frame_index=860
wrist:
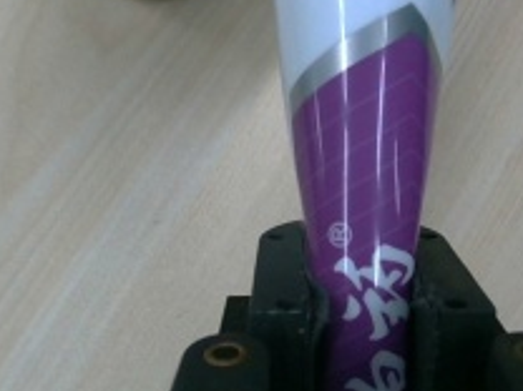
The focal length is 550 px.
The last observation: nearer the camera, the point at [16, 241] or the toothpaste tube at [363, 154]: The toothpaste tube at [363, 154].
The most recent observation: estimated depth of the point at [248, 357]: 6.7 cm.
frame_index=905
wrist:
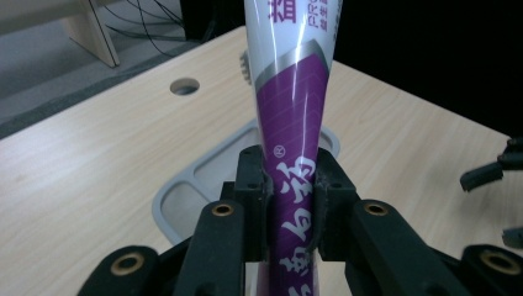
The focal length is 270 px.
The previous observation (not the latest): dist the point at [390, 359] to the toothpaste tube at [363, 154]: 3.2 cm.
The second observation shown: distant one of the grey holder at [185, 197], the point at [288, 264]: The grey holder at [185, 197].
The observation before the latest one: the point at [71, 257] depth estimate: 17.3 cm.
